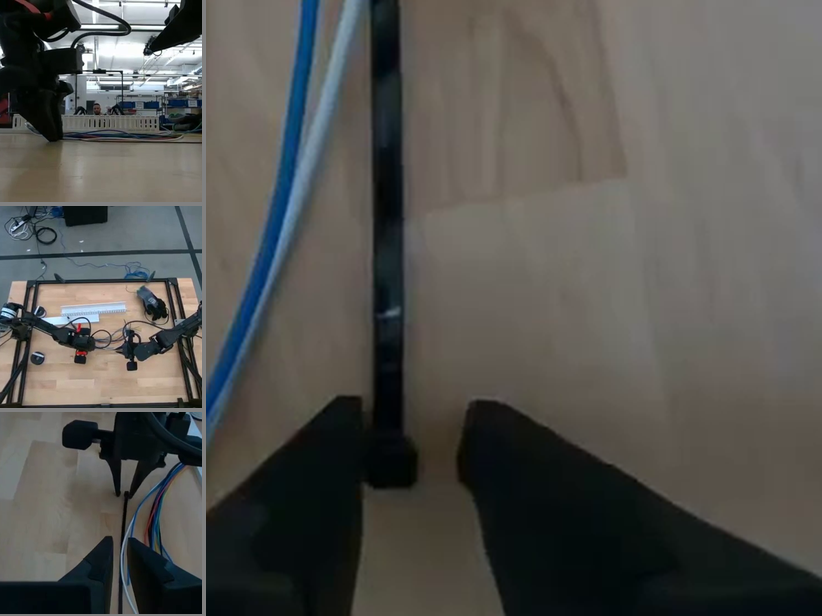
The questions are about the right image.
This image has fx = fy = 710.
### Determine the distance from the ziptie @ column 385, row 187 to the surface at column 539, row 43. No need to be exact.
Straight line: 3 cm.

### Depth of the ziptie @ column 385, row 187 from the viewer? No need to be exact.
That's 10 cm.

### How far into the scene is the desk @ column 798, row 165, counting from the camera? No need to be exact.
Close to 11 cm.

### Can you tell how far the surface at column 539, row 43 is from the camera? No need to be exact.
Estimated at 11 cm.

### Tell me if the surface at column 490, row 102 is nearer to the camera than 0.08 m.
no

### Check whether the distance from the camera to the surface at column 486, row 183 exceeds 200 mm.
no

